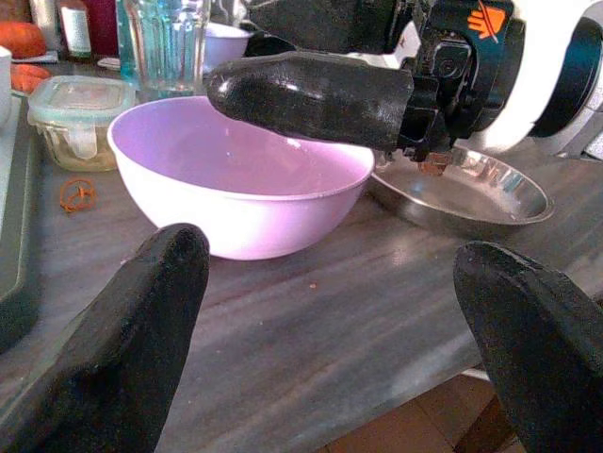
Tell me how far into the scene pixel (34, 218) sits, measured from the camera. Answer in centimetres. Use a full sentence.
Pixel (34, 218) sits 20.3 centimetres from the camera.
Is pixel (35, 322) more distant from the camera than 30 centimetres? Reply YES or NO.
NO
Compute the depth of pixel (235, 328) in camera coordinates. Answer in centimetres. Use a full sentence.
Looking through the camera, pixel (235, 328) is about 17.9 centimetres away.
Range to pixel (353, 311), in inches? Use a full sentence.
Pixel (353, 311) lies at roughly 7.9 inches from the camera.
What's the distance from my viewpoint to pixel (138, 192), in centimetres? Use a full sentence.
The estimated depth of pixel (138, 192) from the camera is 17.2 centimetres.
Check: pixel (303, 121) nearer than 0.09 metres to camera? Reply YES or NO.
NO
